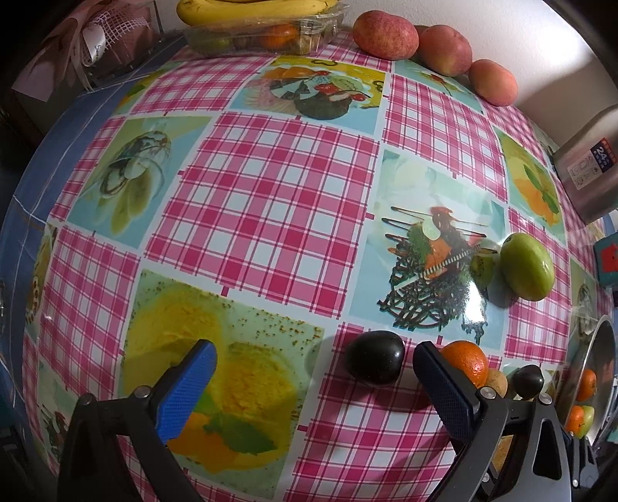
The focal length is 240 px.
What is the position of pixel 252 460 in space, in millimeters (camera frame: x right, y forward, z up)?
(-33, 96, -103)

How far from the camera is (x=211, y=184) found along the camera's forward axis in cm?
13.0

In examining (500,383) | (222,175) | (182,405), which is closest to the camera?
(182,405)

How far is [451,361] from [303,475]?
100mm

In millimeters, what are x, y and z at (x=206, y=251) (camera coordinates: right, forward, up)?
(-58, 121, 11)

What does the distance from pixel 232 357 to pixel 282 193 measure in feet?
0.308

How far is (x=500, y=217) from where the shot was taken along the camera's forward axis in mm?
140

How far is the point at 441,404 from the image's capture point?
0.076 m

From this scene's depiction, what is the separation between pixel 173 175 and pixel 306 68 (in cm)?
15.6

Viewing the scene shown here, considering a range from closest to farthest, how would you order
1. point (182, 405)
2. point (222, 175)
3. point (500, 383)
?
point (182, 405) → point (500, 383) → point (222, 175)

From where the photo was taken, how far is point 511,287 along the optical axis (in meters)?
0.119

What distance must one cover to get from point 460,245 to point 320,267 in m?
0.094

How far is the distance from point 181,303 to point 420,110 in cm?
23.0

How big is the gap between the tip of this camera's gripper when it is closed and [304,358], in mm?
20

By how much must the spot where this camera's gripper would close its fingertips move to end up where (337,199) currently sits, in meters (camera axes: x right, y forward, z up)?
(0.014, 0.001, 0.076)

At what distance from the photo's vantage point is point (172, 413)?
2.41 inches

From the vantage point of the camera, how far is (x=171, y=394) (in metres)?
0.063

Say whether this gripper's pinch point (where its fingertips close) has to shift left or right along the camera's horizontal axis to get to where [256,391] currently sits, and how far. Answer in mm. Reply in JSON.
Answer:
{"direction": "left", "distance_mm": 28}

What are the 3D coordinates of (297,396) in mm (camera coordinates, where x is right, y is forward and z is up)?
(-8, 108, -63)

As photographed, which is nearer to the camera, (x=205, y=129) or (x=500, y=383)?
(x=500, y=383)

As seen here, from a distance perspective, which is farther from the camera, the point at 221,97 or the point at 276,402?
the point at 221,97

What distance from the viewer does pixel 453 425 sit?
0.063m

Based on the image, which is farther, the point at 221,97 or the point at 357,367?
the point at 221,97

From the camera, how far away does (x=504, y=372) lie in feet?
0.374

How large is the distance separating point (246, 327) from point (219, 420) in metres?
0.055

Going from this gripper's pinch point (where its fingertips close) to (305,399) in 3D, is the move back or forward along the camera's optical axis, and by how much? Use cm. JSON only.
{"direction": "back", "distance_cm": 2.3}

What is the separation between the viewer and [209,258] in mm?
120
